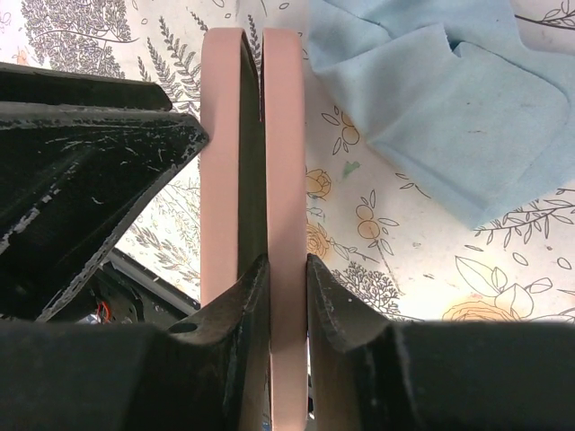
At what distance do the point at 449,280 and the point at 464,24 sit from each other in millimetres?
115

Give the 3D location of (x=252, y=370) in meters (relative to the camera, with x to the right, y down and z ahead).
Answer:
(-0.008, 0.032, 0.074)

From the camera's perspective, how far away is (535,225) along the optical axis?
14.7 centimetres

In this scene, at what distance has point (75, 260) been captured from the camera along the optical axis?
0.109 metres

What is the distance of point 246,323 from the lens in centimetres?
7.8

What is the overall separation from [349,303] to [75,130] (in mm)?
87

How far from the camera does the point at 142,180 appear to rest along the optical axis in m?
0.113

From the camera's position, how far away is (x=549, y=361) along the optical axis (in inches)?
1.21

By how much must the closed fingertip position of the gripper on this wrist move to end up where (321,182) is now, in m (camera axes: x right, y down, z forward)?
(0.019, -0.040, 0.049)

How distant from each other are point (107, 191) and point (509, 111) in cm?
14.9

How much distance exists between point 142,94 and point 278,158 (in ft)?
0.218

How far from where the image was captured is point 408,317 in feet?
0.654

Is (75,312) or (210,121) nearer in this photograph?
(210,121)

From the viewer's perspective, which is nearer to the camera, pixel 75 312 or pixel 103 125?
pixel 103 125

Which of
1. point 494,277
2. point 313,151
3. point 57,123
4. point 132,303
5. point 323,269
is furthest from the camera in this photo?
point 132,303

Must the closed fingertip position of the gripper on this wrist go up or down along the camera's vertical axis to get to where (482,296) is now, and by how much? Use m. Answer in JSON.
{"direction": "down", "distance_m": 0.018}

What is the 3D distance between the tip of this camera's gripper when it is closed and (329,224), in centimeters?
6.4

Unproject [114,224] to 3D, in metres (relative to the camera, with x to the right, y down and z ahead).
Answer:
(-0.057, 0.002, 0.112)

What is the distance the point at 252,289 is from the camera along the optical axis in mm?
103

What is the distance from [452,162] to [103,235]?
14.2cm

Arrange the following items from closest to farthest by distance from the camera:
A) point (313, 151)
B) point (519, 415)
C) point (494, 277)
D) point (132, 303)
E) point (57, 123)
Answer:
point (519, 415), point (57, 123), point (494, 277), point (313, 151), point (132, 303)

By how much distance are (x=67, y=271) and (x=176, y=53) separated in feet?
0.547

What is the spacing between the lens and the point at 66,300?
0.109m

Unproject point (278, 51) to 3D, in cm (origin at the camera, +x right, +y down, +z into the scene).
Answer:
(-0.5, -5.9, 12.4)

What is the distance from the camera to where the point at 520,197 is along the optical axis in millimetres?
145

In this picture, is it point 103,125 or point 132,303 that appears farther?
point 132,303

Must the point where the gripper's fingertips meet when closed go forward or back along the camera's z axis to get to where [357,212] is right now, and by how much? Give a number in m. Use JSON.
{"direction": "forward", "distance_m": 0.043}
